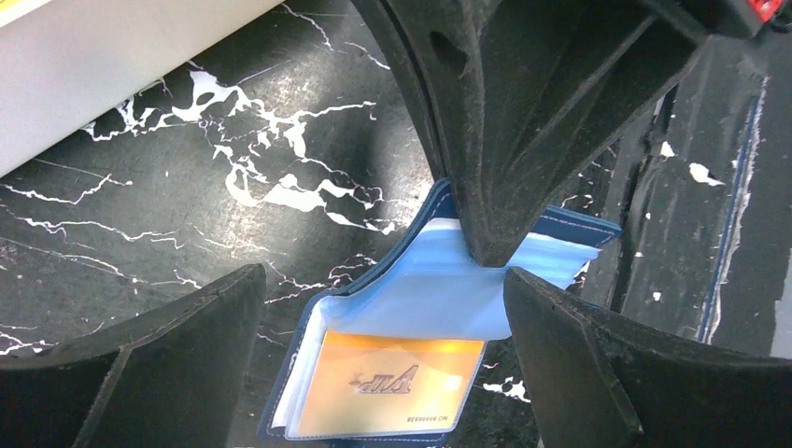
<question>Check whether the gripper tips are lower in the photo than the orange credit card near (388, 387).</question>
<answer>no</answer>
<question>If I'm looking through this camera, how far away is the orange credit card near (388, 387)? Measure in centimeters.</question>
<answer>about 18.7 cm</answer>
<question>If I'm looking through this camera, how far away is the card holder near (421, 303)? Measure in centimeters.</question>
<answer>about 14.7 cm</answer>
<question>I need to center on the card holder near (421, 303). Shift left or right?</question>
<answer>right</answer>
